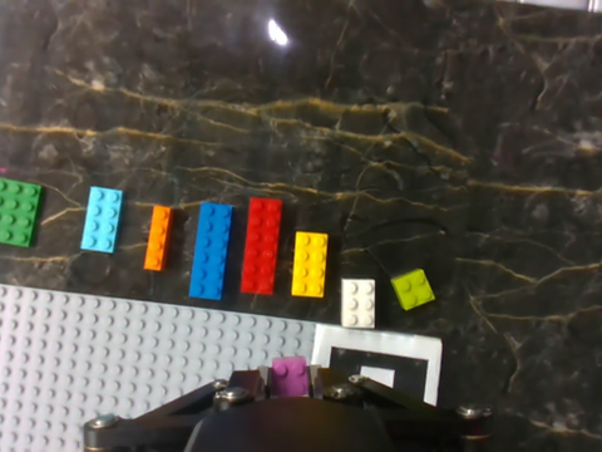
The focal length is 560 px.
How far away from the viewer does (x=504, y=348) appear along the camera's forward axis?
29.6 cm

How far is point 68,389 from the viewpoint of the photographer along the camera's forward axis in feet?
0.95

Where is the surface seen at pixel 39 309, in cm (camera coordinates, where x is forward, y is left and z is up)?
(29.0, 13.3, -4.3)

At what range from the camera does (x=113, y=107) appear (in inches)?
11.65

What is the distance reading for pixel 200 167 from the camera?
0.30 meters

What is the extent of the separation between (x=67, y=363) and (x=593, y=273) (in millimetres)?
275

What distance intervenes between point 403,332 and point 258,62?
0.526 ft

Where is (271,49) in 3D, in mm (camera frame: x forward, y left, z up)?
(299, 16, 93)

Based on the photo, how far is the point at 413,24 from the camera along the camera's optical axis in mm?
301

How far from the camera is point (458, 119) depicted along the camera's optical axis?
0.983 feet

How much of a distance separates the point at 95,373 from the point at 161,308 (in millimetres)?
46

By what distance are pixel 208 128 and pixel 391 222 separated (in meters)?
0.11

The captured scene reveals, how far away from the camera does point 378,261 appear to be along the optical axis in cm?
29.6

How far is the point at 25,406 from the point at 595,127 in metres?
0.33

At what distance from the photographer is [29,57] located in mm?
296

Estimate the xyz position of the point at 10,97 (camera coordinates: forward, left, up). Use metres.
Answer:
(0.295, 0.151, 0.067)

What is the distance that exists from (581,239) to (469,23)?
12.8 cm

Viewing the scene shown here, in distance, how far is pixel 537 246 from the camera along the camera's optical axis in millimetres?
298
